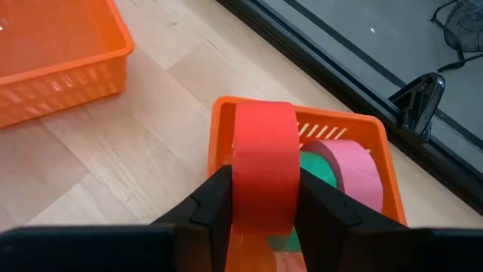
How does the orange basket @ [68, 45] compare with the red tape roll @ [266, 137] in distance from the camera? Pick closer or farther.
(A) farther
(B) closer
-> (A) farther
Would the red tape roll @ [266, 137] turn out narrow enough for fingers spreading to 1 cm?
(A) No
(B) Yes
-> (A) No
Compared to the pink roll @ [351, 162], does the orange basket @ [68, 45] lie to the left or the right in this wrist-camera image?
(A) left
(B) right
-> (A) left
I need the pink roll @ [351, 162] at the red tape roll @ [266, 137]. Do I move it left or right in the picture?
(A) left
(B) right
-> (A) left
Which horizontal direction does the orange basket @ [68, 45] take toward the green roll @ [284, 244] in this image, right or left?
(A) right
(B) left
-> (A) right
To place the red tape roll @ [266, 137] at the green roll @ [284, 244], would a person move it down or up in the picture?
(A) down
(B) up
-> (A) down
For moving the orange basket @ [68, 45] to the red tape roll @ [266, 137], state the direction in the image: up or down.
(A) down
(B) up
-> (A) down
Does sliding the orange basket @ [68, 45] across to the green roll @ [284, 244] bring it closer to the camera or take it farther from the camera?
(A) farther
(B) closer
-> (B) closer
